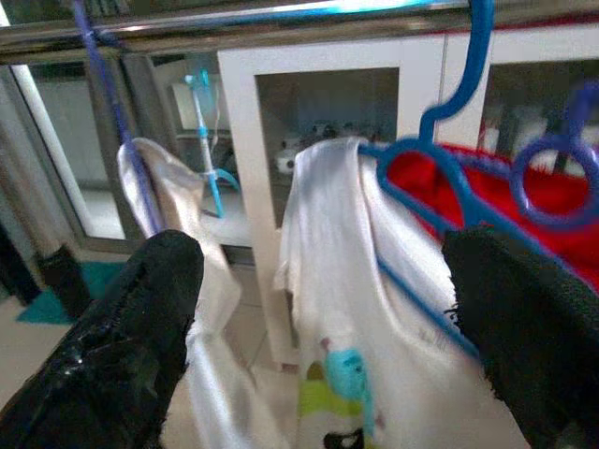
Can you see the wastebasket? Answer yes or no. No
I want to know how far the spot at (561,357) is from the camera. 6.3 cm
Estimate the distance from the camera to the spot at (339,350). 37.9 cm
